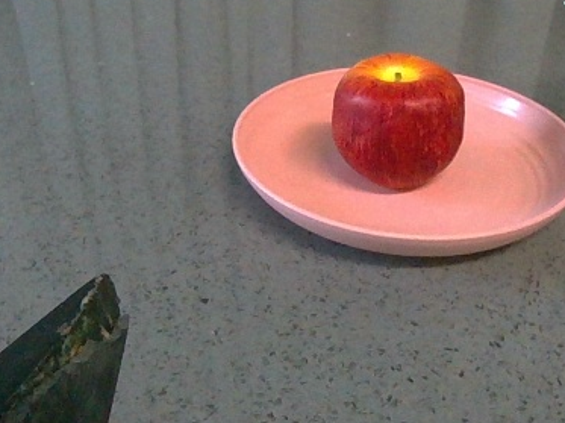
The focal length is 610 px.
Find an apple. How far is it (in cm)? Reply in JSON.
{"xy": [397, 122], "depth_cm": 29.8}
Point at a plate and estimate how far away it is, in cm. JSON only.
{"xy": [512, 194], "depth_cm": 33.0}
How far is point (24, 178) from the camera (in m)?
0.35
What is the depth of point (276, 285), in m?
0.28
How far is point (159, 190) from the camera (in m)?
0.34
